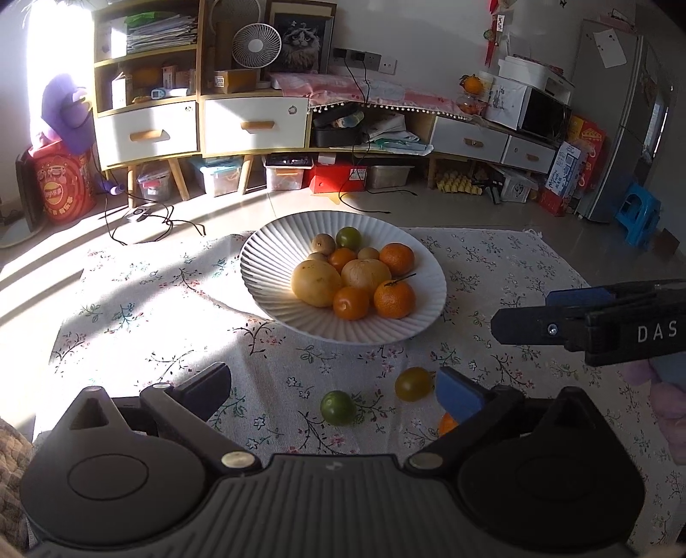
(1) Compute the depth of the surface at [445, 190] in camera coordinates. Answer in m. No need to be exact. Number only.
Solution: 1.42
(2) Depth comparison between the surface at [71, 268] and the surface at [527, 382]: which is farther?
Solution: surface at [71, 268]
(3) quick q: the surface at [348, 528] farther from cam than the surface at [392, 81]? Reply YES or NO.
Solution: NO
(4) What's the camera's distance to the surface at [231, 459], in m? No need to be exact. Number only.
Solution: 0.06
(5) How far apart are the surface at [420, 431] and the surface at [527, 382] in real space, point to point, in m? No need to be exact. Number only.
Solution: 0.13
